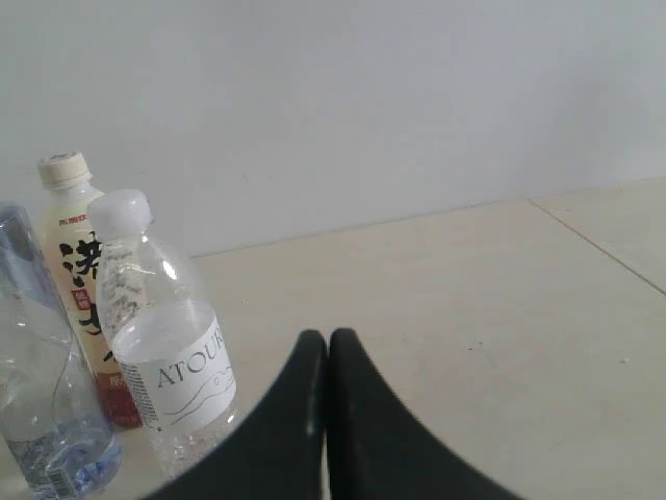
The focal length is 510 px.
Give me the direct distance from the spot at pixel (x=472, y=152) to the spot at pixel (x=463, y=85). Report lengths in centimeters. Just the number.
8.7

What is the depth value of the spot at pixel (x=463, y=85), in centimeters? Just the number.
62.4

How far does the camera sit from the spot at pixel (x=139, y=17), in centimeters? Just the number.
56.4

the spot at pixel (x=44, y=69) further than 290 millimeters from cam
Yes

